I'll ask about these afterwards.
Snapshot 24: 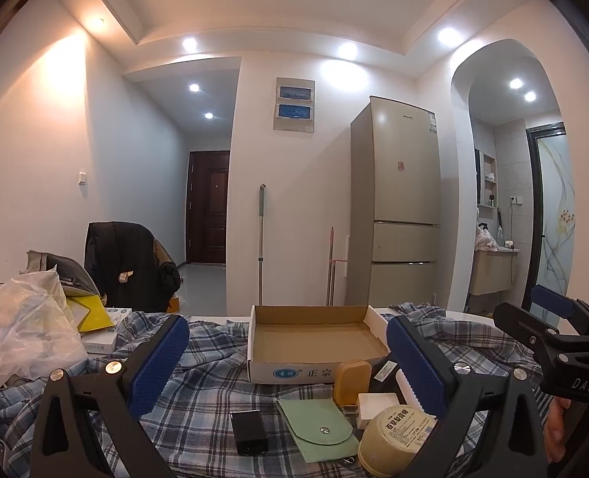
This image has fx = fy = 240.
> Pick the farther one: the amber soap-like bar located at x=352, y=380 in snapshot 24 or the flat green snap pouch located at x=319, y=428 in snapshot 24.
The amber soap-like bar.
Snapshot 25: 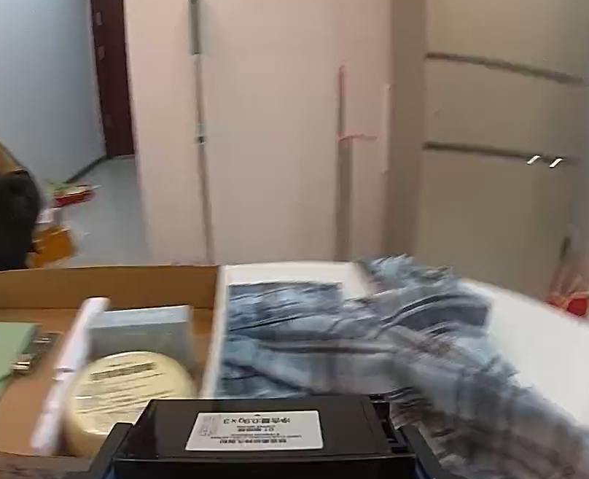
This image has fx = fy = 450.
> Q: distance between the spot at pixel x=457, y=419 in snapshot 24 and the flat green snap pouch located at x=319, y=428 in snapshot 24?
8.1 inches.
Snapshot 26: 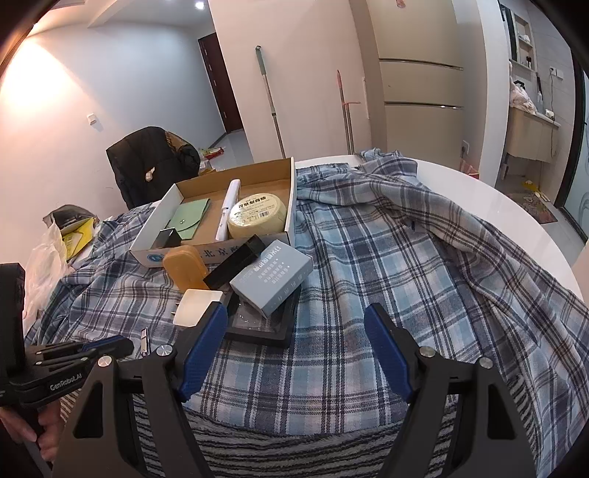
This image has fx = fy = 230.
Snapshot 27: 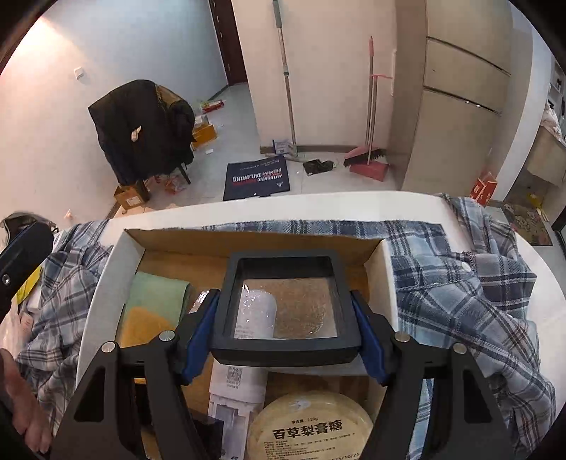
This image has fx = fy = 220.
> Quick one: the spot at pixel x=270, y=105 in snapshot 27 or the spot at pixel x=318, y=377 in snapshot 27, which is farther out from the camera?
The spot at pixel x=270, y=105 in snapshot 27.
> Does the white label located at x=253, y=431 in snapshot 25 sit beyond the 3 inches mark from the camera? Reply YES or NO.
YES.
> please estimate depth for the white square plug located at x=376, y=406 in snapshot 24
8.1 inches.
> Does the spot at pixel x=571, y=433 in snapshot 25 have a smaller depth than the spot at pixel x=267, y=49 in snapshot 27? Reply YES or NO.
YES.
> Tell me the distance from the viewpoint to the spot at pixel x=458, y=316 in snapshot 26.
6.3 inches.
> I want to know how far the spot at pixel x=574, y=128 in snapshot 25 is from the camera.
44.3 inches.
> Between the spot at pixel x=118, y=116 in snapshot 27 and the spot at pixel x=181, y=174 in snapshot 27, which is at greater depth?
The spot at pixel x=181, y=174 in snapshot 27.
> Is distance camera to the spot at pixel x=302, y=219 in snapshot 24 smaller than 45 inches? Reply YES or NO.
NO.
